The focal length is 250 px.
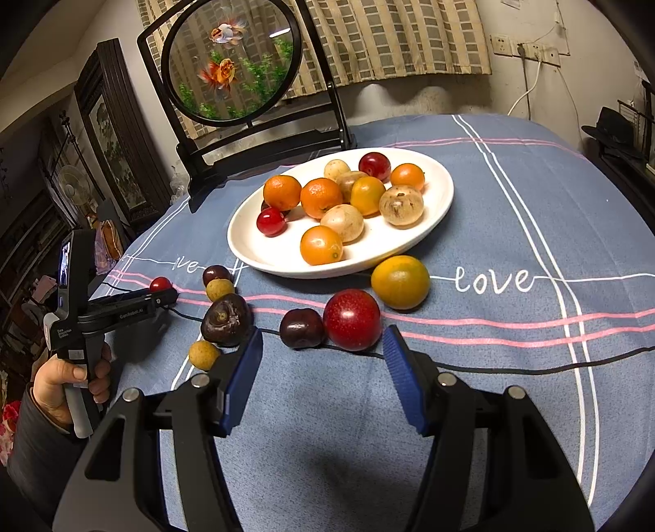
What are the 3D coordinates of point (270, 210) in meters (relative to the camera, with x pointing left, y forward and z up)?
(0.061, 0.276, 0.064)

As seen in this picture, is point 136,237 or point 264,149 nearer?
point 264,149

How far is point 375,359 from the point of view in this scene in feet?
0.506

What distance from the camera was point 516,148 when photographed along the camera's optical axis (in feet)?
0.873

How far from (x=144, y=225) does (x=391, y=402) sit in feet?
6.341

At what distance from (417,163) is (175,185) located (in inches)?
60.58

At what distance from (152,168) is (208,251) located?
1.397m

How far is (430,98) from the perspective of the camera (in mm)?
774

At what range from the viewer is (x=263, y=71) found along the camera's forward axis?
333 millimetres

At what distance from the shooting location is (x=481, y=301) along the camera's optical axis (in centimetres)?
15.4

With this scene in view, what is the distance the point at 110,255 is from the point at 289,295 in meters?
1.981

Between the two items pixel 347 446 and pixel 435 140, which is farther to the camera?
pixel 435 140

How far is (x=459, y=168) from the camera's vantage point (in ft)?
0.895

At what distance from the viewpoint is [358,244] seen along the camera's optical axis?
23.2 centimetres

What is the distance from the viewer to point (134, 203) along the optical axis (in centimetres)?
137.6

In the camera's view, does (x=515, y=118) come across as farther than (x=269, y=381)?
Yes

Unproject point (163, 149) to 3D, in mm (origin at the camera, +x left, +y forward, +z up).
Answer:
(1038, 1251, 763)
